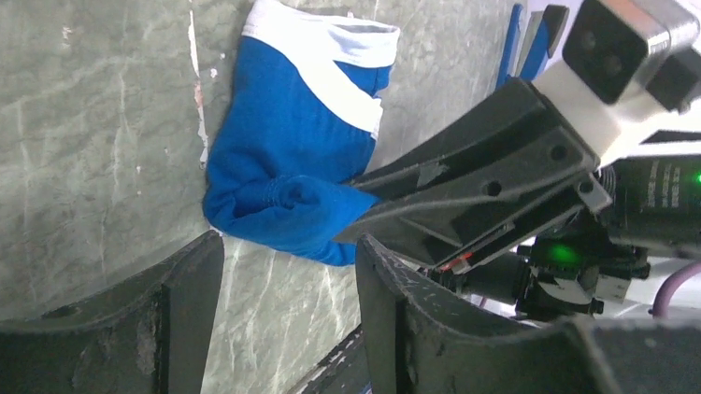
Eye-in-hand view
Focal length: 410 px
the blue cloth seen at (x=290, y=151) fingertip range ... 59 mm
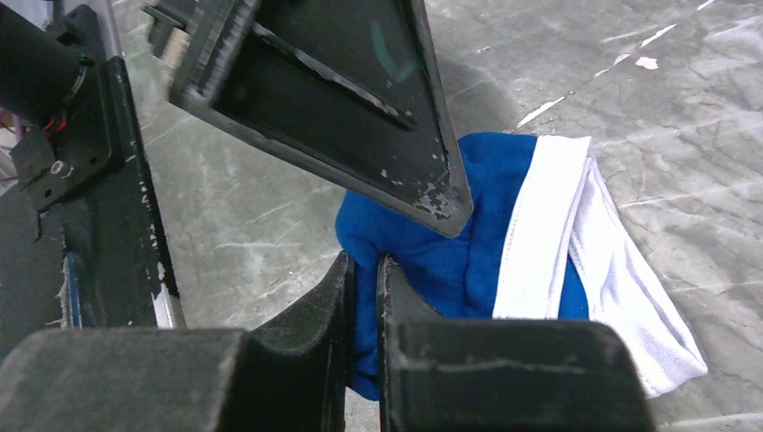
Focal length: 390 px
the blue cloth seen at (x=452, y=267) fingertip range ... 31 mm
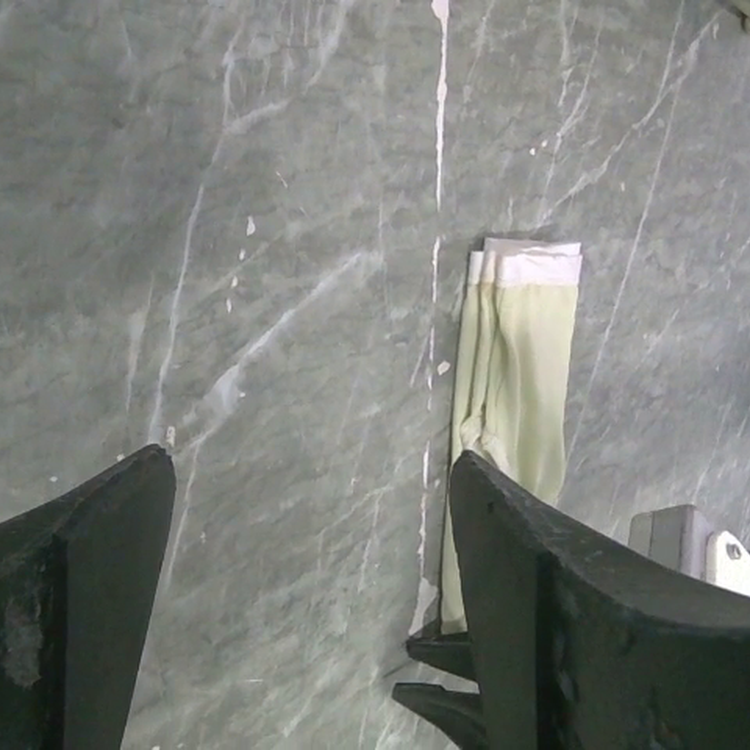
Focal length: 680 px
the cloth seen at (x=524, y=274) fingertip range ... 225 mm
